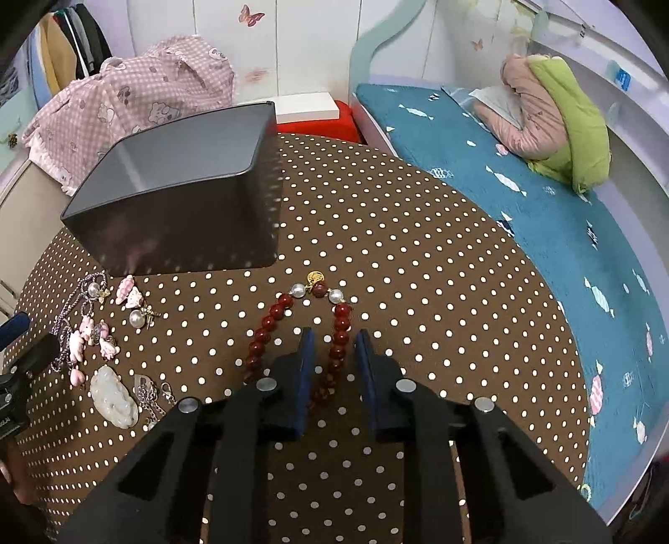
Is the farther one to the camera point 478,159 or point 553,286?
point 478,159

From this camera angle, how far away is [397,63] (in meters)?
1.000

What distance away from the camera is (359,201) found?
0.185 metres

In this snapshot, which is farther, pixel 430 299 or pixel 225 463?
pixel 430 299

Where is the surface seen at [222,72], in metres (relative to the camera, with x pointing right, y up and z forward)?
(-0.447, 0.798, 0.726)

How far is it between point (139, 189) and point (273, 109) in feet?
0.323

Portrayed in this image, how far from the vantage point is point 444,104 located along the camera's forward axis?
39.97 inches

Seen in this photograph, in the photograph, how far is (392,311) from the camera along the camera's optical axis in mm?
139

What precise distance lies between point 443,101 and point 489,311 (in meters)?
1.365

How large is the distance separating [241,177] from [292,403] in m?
0.089

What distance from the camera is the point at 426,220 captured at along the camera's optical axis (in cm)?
17.7

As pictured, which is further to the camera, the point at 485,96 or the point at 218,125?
the point at 485,96

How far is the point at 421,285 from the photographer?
148mm

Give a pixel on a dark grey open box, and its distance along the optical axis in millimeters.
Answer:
(184, 168), 103 millimeters

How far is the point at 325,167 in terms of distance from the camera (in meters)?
0.210

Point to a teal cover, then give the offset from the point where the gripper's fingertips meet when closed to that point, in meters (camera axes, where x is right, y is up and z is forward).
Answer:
(523, 201), offset (0.608, 0.265, 0.517)

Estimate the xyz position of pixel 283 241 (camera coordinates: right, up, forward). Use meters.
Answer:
(-0.033, 0.020, 0.164)

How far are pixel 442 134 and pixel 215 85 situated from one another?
911 millimetres

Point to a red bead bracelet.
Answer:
[341,322]

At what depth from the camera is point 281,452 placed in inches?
3.82
